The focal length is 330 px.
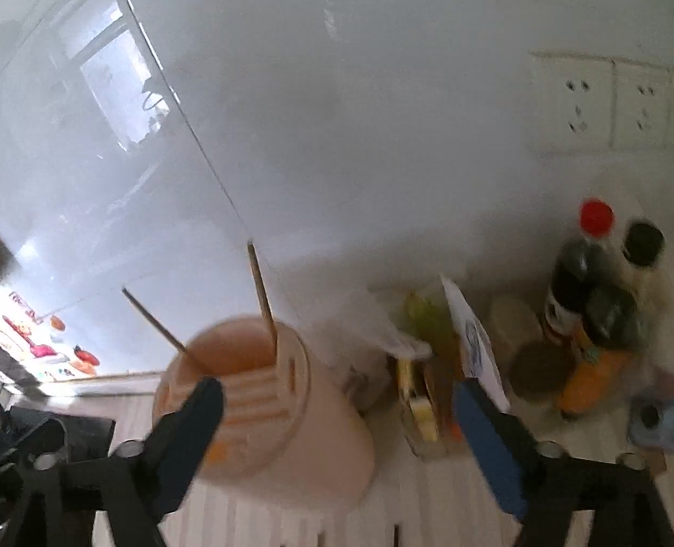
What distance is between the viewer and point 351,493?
290 millimetres

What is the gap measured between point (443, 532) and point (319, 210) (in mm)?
356

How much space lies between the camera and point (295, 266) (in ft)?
1.099

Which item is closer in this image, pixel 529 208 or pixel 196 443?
pixel 196 443

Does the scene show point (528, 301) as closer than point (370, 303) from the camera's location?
No

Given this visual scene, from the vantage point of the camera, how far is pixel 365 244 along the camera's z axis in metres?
0.315

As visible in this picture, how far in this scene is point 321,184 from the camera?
10.66 inches

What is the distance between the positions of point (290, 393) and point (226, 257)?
16.9cm

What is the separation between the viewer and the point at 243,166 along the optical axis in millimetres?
257

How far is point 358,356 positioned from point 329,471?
0.427 feet

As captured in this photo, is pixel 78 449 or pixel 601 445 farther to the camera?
pixel 78 449

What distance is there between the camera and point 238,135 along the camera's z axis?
0.779 ft

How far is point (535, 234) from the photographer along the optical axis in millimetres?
298

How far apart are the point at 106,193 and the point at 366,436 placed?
1.214ft

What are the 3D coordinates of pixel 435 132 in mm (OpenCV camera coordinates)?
(76, -111, 235)

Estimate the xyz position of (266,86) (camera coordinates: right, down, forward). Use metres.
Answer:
(-0.051, -0.137, 0.211)

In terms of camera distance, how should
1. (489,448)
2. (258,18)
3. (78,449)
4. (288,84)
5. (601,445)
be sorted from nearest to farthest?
(489,448) → (258,18) → (288,84) → (601,445) → (78,449)

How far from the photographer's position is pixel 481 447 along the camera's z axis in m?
0.079

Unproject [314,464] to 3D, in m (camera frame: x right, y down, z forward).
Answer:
(-0.017, 0.144, 0.220)

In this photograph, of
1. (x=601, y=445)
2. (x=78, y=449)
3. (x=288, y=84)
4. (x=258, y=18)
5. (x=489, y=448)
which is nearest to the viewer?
(x=489, y=448)

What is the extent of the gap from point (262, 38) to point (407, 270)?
0.254 meters

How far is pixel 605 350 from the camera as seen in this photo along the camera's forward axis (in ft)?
0.669

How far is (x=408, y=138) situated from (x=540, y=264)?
0.704 feet
